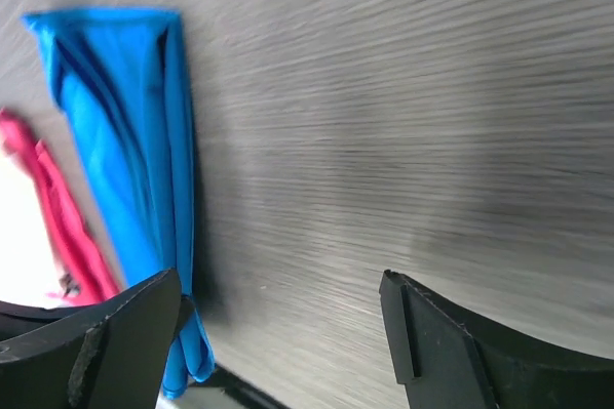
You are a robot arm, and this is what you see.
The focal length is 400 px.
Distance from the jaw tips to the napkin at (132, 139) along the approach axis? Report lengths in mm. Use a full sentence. Projected onto the approach axis, the distance from the fingertips to the napkin at (132, 139) comes to 129 millimeters.
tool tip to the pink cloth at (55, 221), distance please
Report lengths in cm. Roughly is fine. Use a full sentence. The Euclidean distance from the gripper fingertips to the pink cloth at (55, 221) is 42 centimeters.
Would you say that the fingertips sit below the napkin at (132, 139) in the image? Yes.
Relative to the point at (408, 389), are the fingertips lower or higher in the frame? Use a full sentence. In the frame, the fingertips appear higher than the point at (408, 389).
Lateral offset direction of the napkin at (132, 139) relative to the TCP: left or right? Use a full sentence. To bring the tool in line with the napkin at (132, 139), nudge it left.
